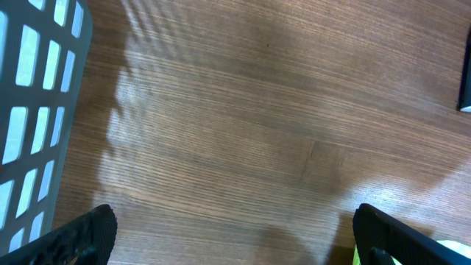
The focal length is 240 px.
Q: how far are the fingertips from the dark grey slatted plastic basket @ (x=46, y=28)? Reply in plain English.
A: 146 millimetres, roughly.
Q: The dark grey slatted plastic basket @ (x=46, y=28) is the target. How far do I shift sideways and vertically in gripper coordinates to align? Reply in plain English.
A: Move the gripper 106 millimetres left and 67 millimetres up.
